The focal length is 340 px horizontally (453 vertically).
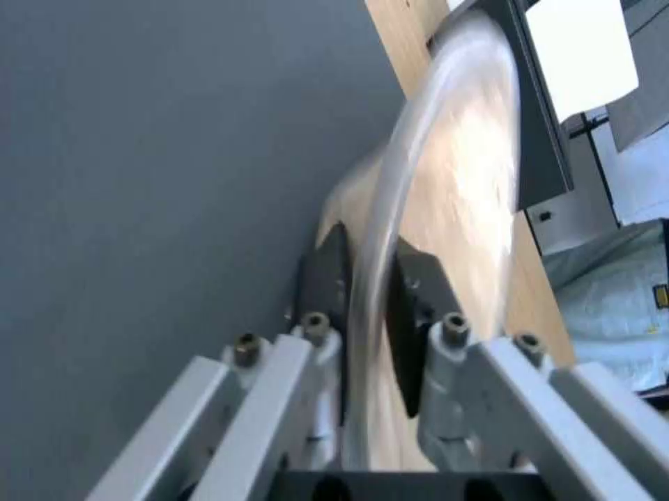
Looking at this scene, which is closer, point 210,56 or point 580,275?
point 210,56

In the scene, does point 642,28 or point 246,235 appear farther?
point 642,28

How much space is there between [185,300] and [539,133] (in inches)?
16.11

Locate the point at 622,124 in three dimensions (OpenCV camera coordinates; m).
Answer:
(1.157, -0.390, 1.341)

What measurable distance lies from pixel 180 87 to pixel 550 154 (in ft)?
1.328

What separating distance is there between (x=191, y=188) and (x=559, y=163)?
0.412 metres

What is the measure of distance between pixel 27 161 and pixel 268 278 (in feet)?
0.320

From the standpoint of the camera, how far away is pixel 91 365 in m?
0.116

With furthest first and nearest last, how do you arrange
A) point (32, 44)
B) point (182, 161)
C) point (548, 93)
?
point (548, 93) → point (182, 161) → point (32, 44)

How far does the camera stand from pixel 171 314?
137 mm

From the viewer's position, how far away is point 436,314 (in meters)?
0.097

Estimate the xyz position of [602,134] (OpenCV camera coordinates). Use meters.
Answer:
(1.899, -0.635, 2.366)

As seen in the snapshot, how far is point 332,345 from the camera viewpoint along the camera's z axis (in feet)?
0.297

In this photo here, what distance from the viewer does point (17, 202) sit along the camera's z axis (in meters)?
0.109

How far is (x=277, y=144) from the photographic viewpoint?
7.52 inches

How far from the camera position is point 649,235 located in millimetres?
1063

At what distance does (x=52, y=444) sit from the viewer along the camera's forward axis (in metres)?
0.106

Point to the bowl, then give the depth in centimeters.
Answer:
(460, 188), 18.1 centimeters
